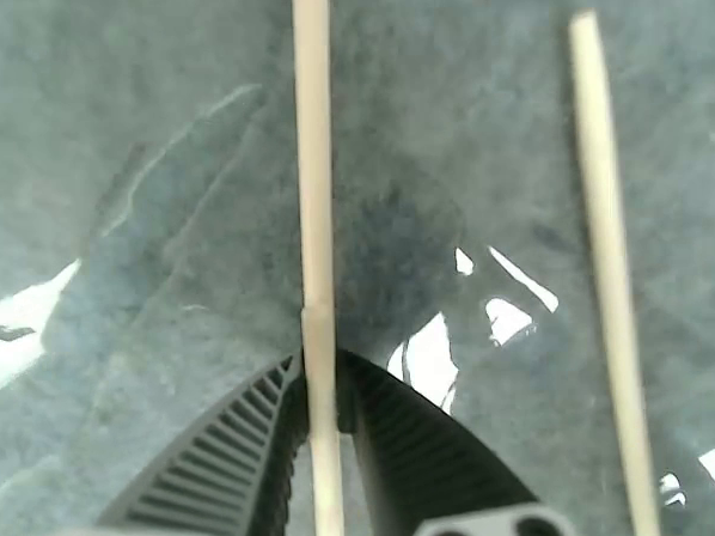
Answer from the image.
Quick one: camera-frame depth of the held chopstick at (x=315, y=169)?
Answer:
127 mm
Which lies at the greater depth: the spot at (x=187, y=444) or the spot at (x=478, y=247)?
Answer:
the spot at (x=478, y=247)
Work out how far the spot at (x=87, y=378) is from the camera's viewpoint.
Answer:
151 mm
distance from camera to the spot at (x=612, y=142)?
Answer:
125 mm
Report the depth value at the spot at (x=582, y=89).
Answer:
122 mm
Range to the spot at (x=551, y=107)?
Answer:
126 mm
